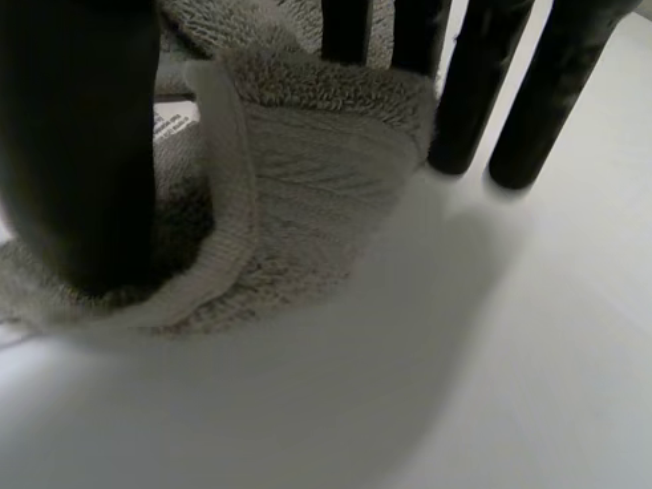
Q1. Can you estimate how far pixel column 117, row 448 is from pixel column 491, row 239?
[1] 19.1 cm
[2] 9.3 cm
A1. [1]

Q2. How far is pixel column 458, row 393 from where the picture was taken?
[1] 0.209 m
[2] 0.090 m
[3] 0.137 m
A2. [1]

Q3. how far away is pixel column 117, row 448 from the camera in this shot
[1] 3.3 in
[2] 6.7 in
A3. [2]

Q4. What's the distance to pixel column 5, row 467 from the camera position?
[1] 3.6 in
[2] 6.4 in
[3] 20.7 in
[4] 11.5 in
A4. [2]

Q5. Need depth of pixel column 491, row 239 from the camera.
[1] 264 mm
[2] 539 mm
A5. [1]

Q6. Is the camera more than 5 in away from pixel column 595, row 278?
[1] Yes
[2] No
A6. [1]

